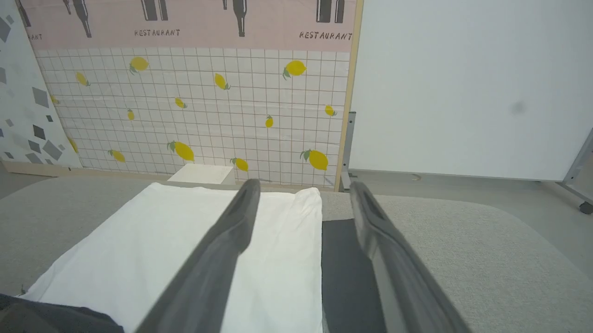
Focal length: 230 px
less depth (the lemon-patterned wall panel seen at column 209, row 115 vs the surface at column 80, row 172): The lemon-patterned wall panel seen at column 209, row 115
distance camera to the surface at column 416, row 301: 5.7 cm
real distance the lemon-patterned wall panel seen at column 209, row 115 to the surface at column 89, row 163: 73.5 cm
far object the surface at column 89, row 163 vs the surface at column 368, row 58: The surface at column 89, row 163
